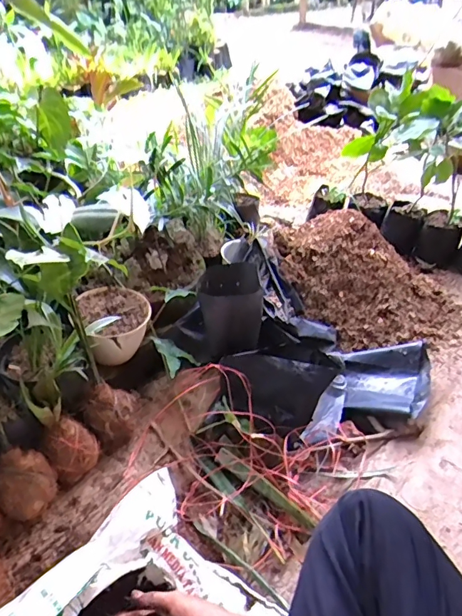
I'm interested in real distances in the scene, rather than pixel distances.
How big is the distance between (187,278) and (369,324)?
16.91 inches

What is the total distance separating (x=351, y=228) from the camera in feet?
3.588

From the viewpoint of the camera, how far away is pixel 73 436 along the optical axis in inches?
29.82

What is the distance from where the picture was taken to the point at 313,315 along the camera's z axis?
1070 millimetres

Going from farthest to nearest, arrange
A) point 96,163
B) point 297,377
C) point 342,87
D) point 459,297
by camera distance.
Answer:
point 342,87, point 96,163, point 459,297, point 297,377

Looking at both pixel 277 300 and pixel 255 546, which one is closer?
pixel 255 546

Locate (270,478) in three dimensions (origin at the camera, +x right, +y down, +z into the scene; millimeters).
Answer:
(68, 298, 813)

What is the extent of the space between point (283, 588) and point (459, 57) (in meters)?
1.925

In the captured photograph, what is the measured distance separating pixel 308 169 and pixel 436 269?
0.810 m

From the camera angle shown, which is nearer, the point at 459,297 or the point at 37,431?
the point at 37,431

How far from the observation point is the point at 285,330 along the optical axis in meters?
0.993

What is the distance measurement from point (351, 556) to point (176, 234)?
72.1 cm

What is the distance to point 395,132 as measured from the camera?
49.07 inches

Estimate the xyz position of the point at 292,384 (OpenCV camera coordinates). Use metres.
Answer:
(0.111, 0.139, 0.842)

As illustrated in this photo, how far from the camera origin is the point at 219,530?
0.781 m

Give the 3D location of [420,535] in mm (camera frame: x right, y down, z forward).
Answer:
(209, 252, 515)

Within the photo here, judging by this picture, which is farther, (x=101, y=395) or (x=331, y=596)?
(x=101, y=395)

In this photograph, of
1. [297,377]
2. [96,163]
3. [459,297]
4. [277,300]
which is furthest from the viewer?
[96,163]

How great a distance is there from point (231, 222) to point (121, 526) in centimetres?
84.6

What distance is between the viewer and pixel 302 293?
1.071 meters

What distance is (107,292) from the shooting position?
0.932m

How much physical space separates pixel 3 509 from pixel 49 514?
79 millimetres

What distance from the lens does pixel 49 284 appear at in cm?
71.7
